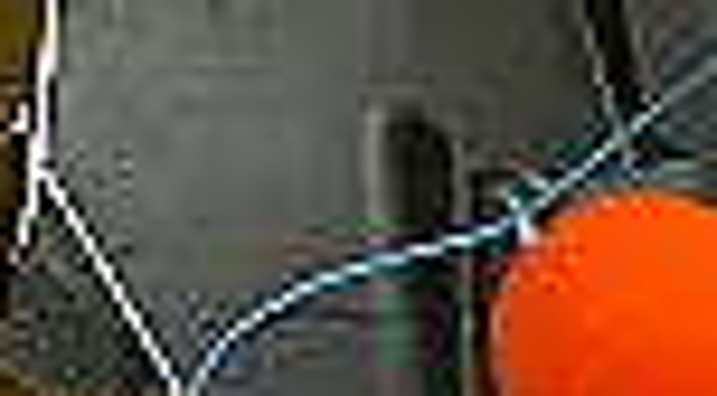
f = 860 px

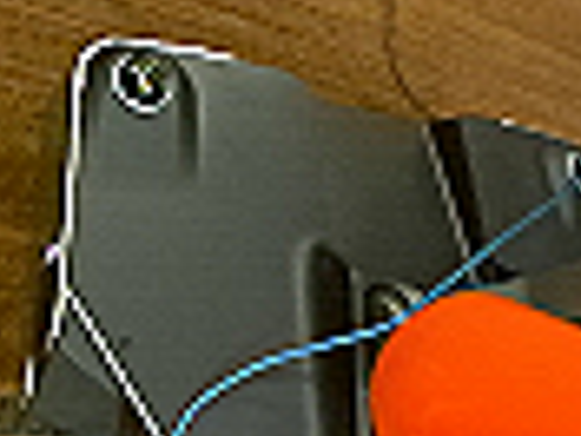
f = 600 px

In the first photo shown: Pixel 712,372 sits 0.115 metres from the camera.
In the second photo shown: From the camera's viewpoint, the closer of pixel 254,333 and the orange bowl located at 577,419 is the orange bowl located at 577,419.
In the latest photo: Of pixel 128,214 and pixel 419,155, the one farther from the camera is pixel 419,155.
